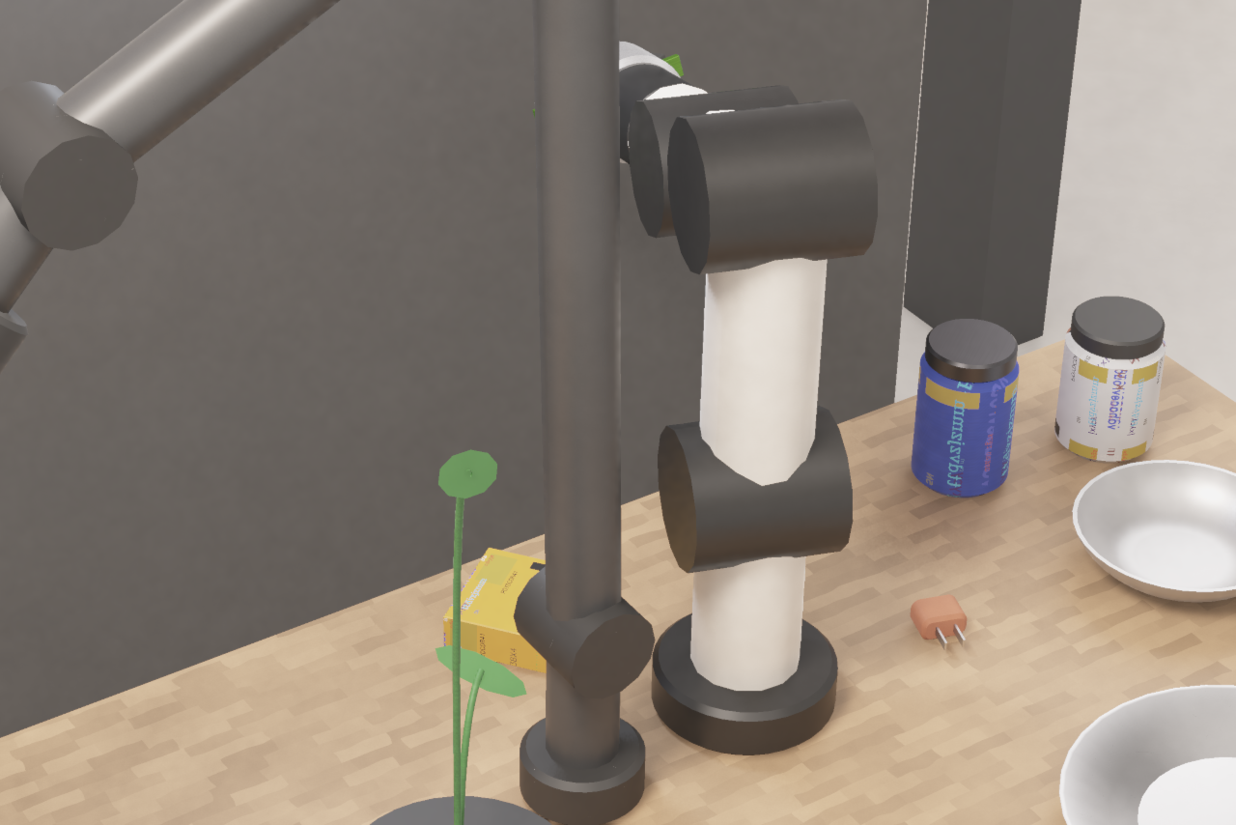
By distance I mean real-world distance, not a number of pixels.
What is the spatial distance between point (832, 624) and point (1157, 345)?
0.33 meters

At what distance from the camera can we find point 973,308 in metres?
3.58

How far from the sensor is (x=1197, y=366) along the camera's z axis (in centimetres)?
361.3

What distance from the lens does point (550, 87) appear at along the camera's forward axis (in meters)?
1.50

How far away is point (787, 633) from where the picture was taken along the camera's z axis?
1.81 metres

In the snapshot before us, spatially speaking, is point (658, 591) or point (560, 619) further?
point (658, 591)

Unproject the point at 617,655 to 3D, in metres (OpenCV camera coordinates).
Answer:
(0.000, 0.143, 1.707)

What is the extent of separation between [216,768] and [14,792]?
0.12m

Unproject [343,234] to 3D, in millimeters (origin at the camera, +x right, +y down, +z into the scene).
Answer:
(-202, -131, 2137)

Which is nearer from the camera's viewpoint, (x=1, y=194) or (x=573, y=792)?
(x=1, y=194)

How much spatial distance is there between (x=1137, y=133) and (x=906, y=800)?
246.9 centimetres

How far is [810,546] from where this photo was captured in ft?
5.78

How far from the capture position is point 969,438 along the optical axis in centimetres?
202.4

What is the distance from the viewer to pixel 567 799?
1.75 metres

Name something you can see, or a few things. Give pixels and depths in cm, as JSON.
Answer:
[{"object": "bowl", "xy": [1163, 527], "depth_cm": 202.7}]

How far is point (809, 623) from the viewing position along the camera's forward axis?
1.88m

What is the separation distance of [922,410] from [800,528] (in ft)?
1.04
